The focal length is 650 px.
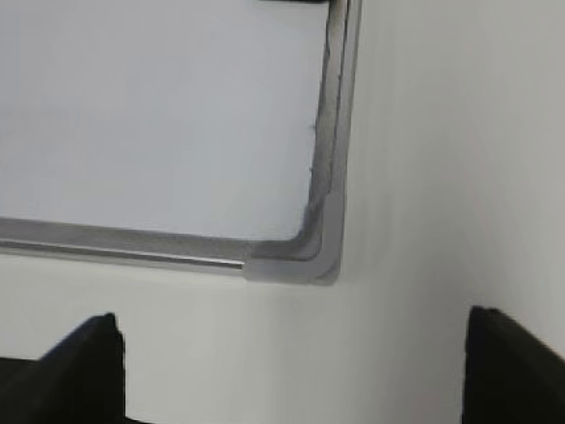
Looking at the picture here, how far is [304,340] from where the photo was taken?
1.061ft

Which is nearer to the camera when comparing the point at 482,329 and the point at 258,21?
the point at 482,329

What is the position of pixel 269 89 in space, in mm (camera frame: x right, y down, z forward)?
(-7, -69, 365)

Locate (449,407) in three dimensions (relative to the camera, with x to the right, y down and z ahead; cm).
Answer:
(8.0, 9.3, 30.8)

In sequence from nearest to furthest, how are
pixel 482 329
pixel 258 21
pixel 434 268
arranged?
pixel 482 329, pixel 434 268, pixel 258 21

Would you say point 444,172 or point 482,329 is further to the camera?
point 444,172

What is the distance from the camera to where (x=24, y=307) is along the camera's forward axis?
0.34 metres

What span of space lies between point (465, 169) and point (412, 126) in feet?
0.12

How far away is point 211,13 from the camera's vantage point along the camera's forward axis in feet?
1.26

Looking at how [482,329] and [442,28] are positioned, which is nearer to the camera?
[482,329]

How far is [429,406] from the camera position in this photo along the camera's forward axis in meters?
0.31

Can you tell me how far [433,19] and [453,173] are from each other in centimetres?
9.5

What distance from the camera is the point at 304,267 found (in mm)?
322

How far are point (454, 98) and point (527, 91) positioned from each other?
3.9 cm

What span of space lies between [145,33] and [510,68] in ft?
0.69

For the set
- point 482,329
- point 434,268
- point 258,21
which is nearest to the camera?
point 482,329

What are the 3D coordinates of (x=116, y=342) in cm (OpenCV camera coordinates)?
(-2.9, 2.3, 11.6)

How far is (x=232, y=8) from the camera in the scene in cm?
38.3

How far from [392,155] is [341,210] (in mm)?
46

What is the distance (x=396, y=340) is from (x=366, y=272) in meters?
0.04

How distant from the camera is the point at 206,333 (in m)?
0.33

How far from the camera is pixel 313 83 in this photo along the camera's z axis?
1.191 feet

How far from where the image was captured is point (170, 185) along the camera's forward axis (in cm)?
35.2
